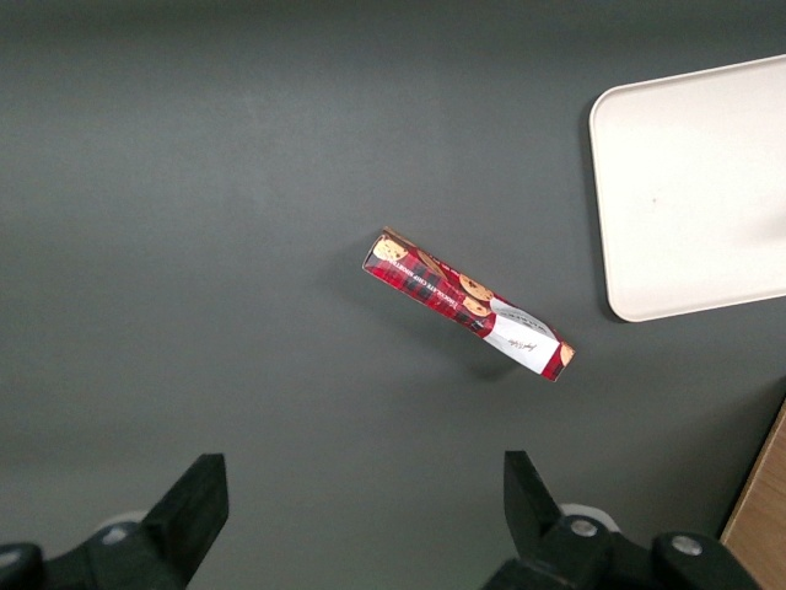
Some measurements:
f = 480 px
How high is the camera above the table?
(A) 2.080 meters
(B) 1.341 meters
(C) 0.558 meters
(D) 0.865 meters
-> C
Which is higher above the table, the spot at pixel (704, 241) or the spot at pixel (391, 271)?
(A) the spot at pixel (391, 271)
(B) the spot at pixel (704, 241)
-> A
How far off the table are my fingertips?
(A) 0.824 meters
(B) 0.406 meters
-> B
